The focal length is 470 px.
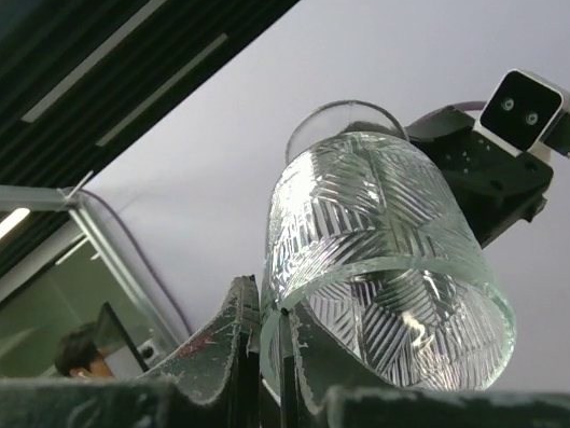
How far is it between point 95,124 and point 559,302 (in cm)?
275.1

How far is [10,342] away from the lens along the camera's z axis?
13.221 ft

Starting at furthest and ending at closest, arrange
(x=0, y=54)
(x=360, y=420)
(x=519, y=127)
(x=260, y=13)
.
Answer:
(x=260, y=13)
(x=0, y=54)
(x=519, y=127)
(x=360, y=420)

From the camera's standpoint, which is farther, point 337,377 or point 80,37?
point 80,37

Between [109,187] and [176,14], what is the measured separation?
1901 mm

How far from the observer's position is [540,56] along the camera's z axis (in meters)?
0.789

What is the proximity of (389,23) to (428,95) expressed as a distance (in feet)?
0.485

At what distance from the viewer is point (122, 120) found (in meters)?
3.024

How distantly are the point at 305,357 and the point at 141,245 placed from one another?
2.925ft

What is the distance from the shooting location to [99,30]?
228.8cm

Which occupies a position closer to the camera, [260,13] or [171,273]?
[171,273]

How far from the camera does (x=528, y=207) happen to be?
0.263 m

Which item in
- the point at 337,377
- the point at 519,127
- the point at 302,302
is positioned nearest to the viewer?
the point at 337,377

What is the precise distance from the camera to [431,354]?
0.143m

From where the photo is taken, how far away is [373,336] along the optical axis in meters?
0.154

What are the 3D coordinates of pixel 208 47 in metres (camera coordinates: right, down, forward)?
(-0.492, -1.066, 3.014)

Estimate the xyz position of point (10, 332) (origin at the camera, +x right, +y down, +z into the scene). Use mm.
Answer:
(-2416, 1043, 4035)

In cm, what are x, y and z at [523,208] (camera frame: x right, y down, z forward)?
(13.2, -0.3, 25.7)

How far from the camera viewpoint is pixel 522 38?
79.4 centimetres

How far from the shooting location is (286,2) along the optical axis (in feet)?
10.453

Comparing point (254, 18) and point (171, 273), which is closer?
point (171, 273)

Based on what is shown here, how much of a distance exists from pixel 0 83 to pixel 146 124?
47.46 inches

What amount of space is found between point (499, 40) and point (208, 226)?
24.26 inches
